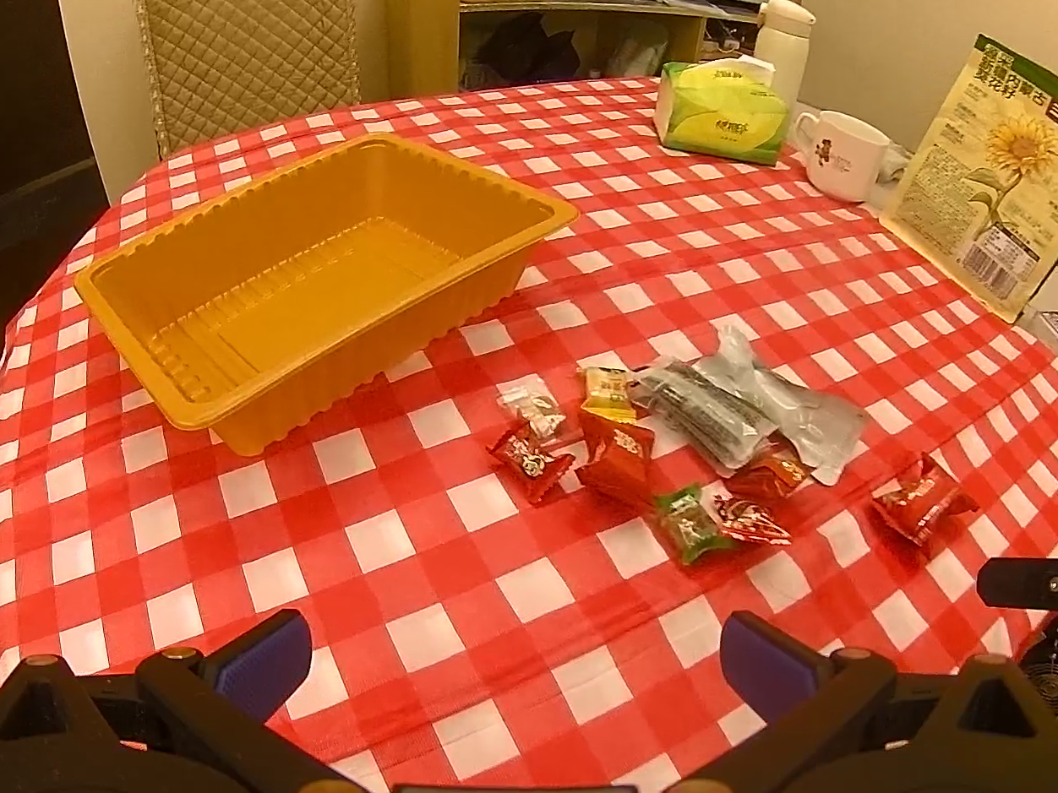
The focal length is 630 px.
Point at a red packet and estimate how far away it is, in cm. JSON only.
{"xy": [534, 467], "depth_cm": 31.7}
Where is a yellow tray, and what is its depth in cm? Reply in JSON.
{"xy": [300, 285], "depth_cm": 42.8}
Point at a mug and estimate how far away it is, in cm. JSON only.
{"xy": [844, 151], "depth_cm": 54.5}
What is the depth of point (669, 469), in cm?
34.3
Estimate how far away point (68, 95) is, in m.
1.864
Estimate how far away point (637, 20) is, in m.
1.234
